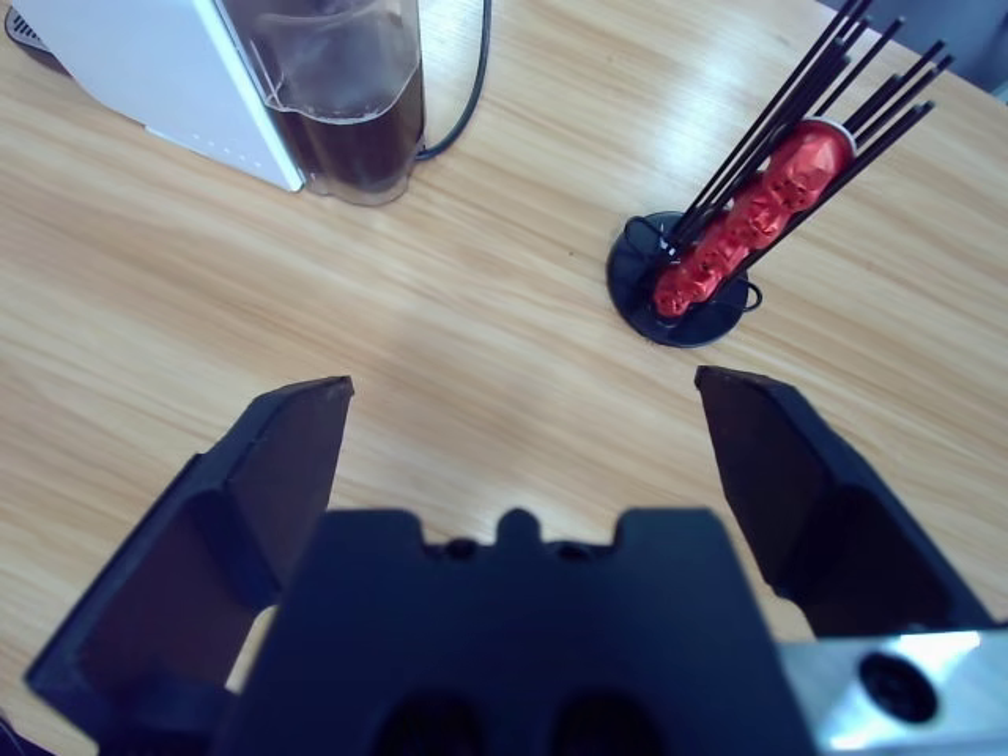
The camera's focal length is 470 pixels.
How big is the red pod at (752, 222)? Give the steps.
Actual span: about 14.8 cm
Endpoints: (666, 317), (840, 128)
Span in pixels = sqrt((840 - 666)^2 + (317 - 128)^2) = 257 px
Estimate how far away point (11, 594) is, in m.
0.267
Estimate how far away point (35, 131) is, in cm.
32.5
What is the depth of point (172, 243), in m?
0.321
